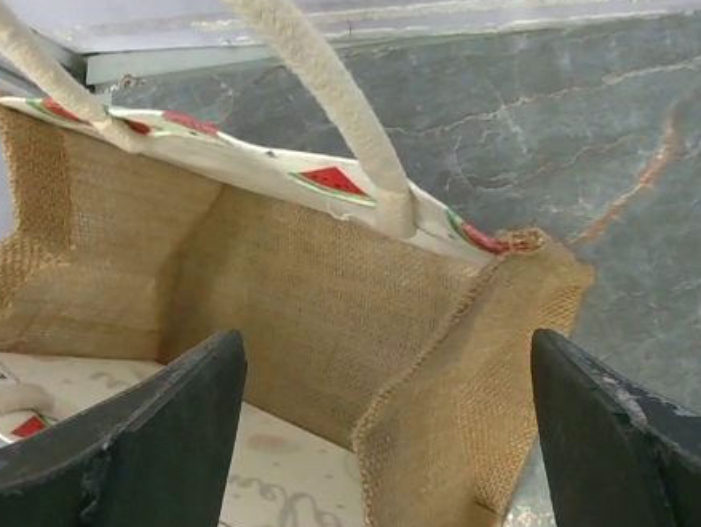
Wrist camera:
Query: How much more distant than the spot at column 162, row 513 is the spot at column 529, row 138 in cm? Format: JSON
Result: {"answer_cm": 21.4}
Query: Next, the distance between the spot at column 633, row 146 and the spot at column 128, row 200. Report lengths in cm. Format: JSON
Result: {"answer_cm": 23.9}
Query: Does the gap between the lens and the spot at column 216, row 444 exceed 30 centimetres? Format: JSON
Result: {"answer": false}
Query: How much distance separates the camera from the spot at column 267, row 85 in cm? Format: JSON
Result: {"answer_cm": 38.0}
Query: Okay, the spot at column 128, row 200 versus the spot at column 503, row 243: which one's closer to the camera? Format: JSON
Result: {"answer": "spot at column 503, row 243"}
